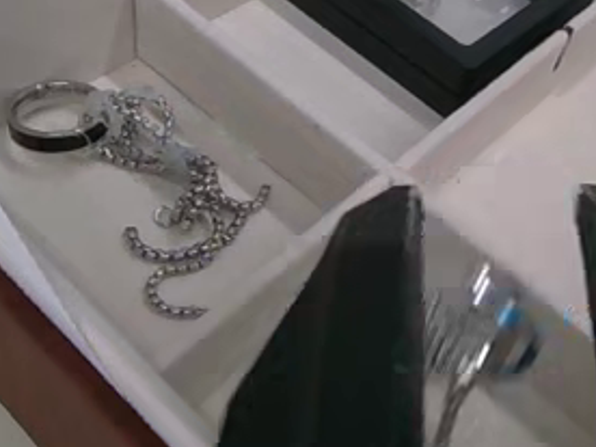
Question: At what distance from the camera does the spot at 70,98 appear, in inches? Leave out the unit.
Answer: 8.2

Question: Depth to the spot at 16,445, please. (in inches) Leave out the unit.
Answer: 6.7

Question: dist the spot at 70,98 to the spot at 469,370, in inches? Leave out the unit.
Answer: 4.4

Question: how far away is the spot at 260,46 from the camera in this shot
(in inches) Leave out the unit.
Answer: 9.1

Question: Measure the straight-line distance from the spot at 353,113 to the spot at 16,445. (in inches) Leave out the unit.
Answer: 4.2

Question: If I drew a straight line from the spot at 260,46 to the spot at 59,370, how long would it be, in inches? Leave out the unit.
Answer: 5.0

